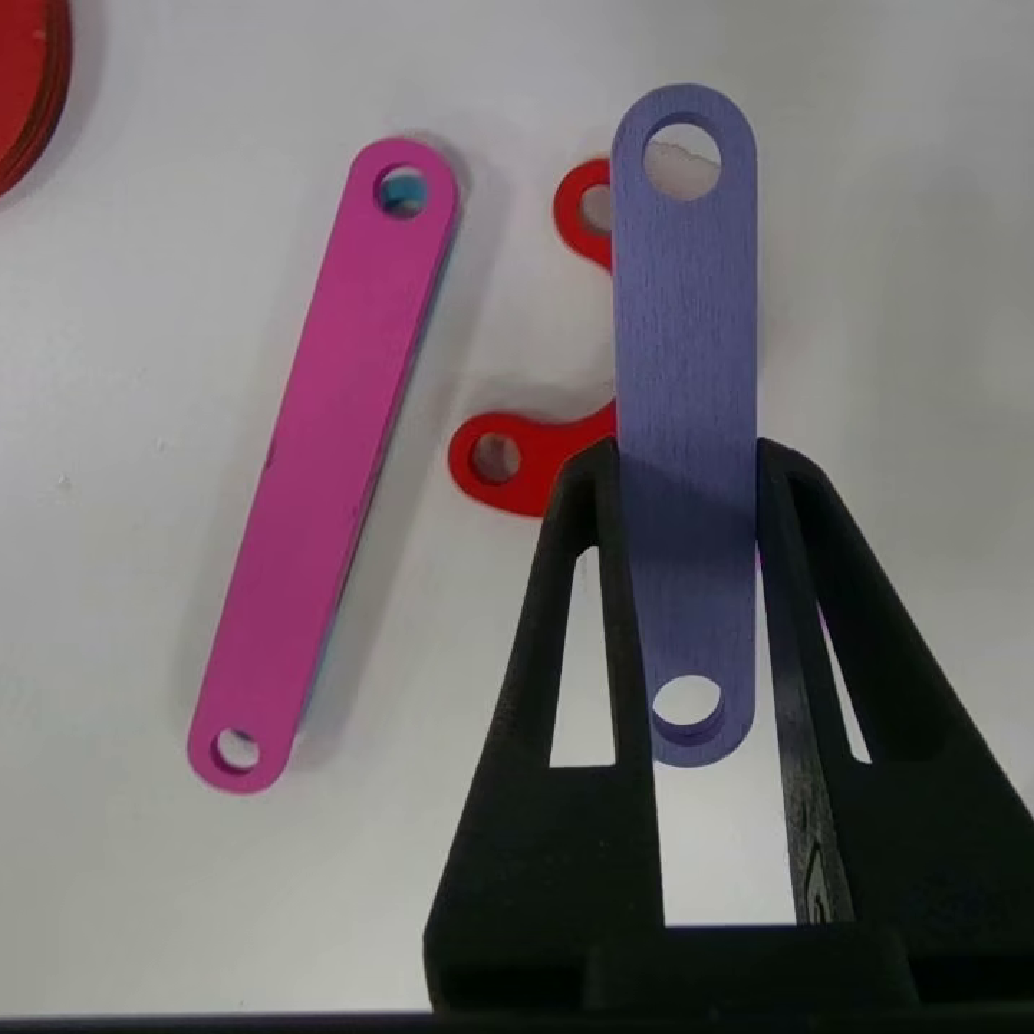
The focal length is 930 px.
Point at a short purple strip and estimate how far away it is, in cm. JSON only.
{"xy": [684, 315], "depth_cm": 12.3}
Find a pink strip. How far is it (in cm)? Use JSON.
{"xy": [325, 461], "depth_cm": 17.4}
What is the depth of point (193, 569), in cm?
18.8
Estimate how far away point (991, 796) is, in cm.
7.5
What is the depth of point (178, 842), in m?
0.20
